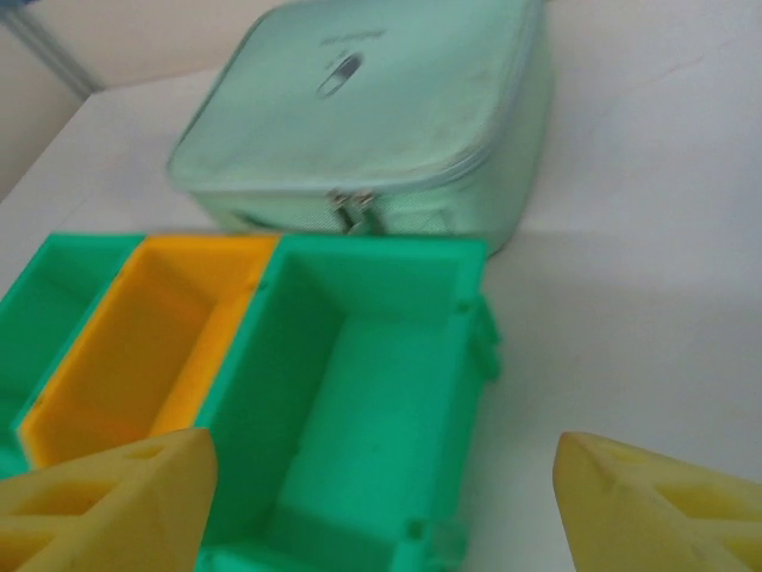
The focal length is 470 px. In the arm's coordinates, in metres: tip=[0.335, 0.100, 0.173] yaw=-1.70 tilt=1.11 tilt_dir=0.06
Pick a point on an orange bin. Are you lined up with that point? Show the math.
Orange bin: pixel (142, 346)
Where the gripper would land, going straight down: (505, 542)
Error right in the image ≈ -0.220 m
Error up in the image ≈ 0.120 m
Image right, in the arm's axes = (cos(yaw), sin(yaw)) = (cos(-1.70), sin(-1.70)) = (-0.129, -0.992)
Image up, in the arm's axes = (-sin(yaw), cos(yaw)) = (0.992, -0.129)
Move = error right * image right + error up * image up = -0.220 * (-0.129, -0.992) + 0.120 * (0.992, -0.129) = (0.147, 0.203) m
Target = tip + move = (0.335, 0.100) + (0.147, 0.203) = (0.482, 0.303) m
Distance to move = sqrt(0.147^2 + 0.203^2) = 0.251 m
Lined up (within 0.02 m)? 0.251 >= 0.02, so no
